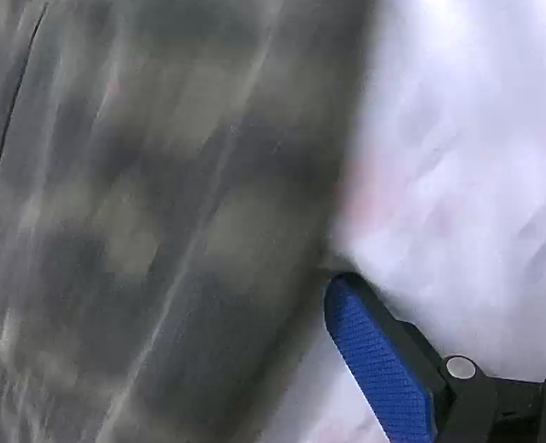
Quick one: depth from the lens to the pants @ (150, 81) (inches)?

4.9in from the camera.

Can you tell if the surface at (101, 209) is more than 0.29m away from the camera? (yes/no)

no

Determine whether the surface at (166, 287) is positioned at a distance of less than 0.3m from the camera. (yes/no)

yes

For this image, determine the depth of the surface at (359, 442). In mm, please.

Estimated at 113mm.

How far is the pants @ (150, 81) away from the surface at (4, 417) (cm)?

Roughly 17.3cm in a straight line.

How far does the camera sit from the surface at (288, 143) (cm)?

About 10.9cm.

